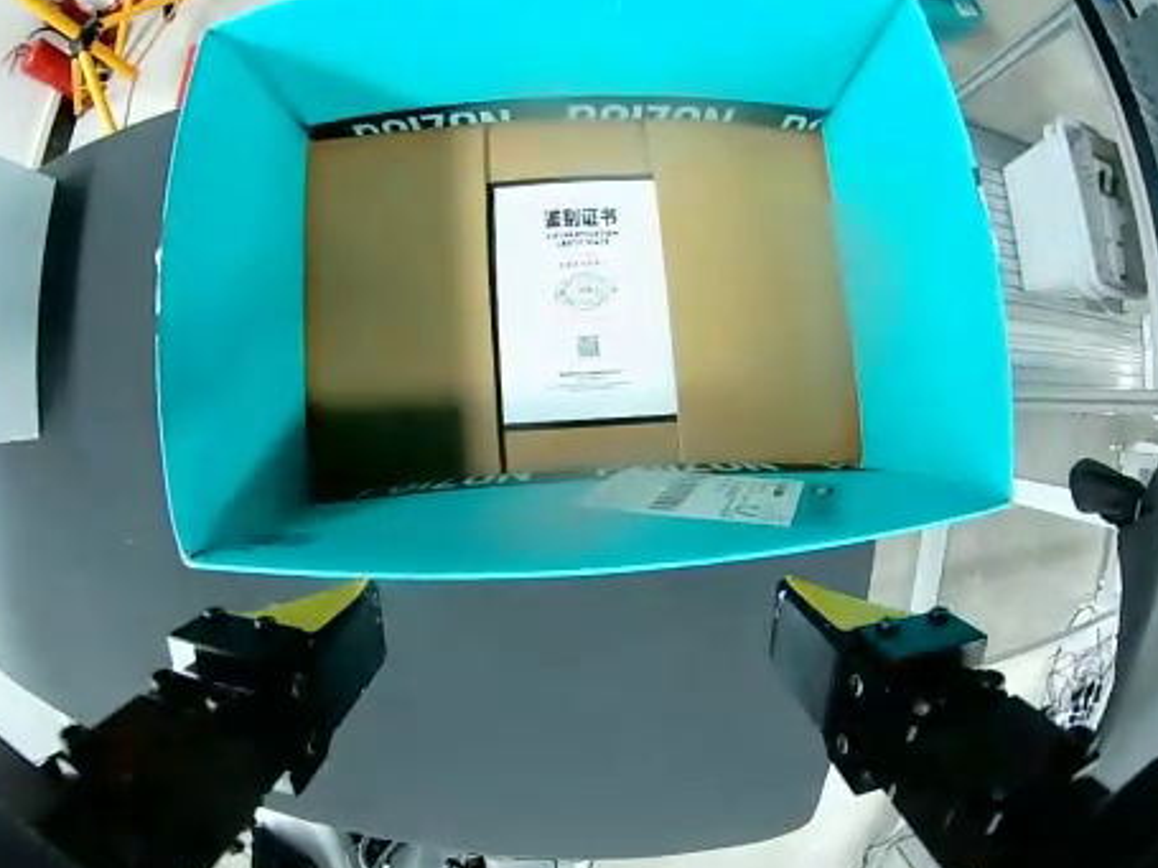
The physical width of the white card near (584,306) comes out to 4 inches.
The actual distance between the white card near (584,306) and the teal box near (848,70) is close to 10 inches.
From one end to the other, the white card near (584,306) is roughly 6 inches.
